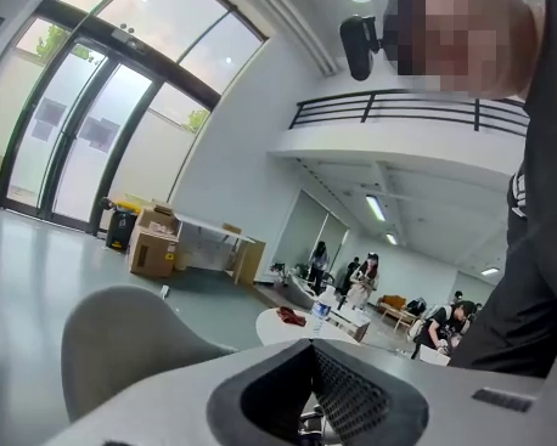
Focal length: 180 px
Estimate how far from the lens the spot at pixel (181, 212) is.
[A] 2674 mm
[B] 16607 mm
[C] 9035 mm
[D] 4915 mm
A
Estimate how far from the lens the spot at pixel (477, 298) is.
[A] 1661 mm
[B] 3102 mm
B
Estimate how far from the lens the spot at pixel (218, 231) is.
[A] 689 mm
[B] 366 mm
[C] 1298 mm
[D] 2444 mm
D
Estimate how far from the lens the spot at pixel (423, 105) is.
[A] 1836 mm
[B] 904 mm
A
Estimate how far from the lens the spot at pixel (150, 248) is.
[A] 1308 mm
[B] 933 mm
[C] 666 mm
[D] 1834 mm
D
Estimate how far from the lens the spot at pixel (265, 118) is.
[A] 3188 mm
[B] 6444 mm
A
